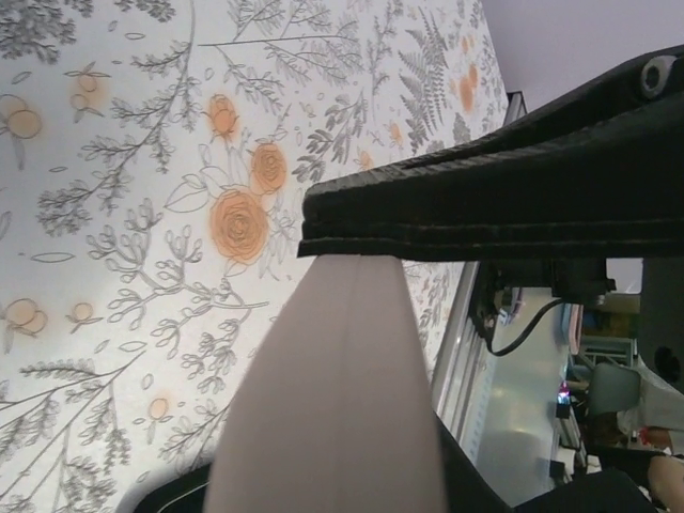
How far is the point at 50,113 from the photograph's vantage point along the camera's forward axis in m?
0.17

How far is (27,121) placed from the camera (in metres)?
0.16

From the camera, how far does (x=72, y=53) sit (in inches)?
6.97

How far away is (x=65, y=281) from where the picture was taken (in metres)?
0.17

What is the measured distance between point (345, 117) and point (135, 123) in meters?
0.16

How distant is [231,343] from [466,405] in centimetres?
34.3

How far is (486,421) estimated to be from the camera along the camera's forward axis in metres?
0.55

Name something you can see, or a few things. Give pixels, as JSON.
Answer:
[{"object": "taupe slab", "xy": [340, 395]}]

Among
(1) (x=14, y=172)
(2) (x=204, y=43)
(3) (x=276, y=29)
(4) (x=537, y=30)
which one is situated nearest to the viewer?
(1) (x=14, y=172)

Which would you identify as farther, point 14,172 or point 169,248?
point 169,248

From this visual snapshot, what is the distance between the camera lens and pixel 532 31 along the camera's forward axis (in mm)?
633

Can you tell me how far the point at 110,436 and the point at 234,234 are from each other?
4.19 inches

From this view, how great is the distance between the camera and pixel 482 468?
0.53 meters

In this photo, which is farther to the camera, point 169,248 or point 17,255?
point 169,248

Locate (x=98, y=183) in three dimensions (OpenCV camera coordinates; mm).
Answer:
(-96, -29, 185)

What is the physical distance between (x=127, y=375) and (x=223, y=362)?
0.05 meters

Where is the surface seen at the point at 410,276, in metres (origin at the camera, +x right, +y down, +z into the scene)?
(0.060, 0.017, 0.402)

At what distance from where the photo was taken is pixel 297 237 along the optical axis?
0.28 metres
